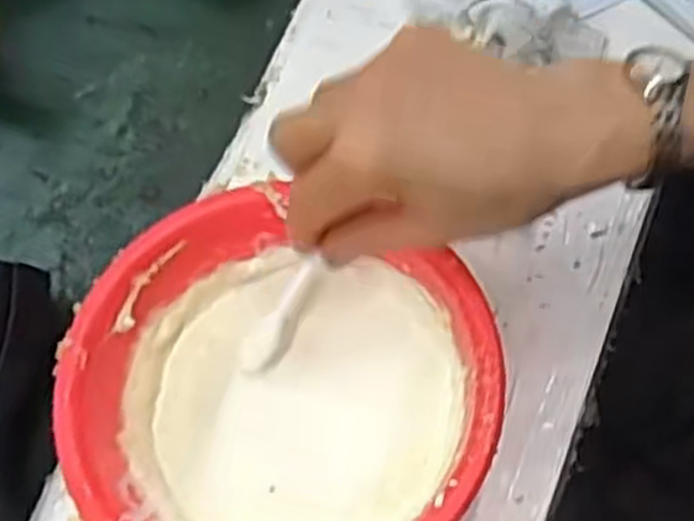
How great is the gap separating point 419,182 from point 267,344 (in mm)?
154

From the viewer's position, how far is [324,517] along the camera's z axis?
42.2cm

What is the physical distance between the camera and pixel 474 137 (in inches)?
13.32

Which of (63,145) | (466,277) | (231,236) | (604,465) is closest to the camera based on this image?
(466,277)

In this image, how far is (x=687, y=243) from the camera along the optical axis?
626 millimetres

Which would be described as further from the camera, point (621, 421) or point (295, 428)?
point (621, 421)

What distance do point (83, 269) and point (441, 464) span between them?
261mm

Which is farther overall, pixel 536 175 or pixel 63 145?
pixel 63 145

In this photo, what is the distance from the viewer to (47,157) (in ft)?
1.963

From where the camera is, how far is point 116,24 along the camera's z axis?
633 millimetres

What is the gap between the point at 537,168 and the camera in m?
0.341

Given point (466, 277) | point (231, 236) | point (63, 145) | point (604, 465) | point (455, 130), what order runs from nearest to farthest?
1. point (455, 130)
2. point (466, 277)
3. point (231, 236)
4. point (604, 465)
5. point (63, 145)

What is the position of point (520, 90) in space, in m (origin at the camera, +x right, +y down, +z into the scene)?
(0.067, -0.065, 0.343)

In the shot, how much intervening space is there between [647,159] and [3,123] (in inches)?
17.01

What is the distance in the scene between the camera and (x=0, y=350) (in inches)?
18.84

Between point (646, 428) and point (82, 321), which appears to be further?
point (646, 428)

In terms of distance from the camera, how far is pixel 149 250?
437 mm

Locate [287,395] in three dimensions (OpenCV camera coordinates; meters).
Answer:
(-0.028, 0.067, 0.449)

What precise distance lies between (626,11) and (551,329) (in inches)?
8.17

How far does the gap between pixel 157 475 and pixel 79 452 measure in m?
0.046

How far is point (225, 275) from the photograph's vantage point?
46.9 cm

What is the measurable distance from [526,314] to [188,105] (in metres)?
0.260

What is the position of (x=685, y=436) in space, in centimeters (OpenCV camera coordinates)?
(19.1, 9.9, 48.0)
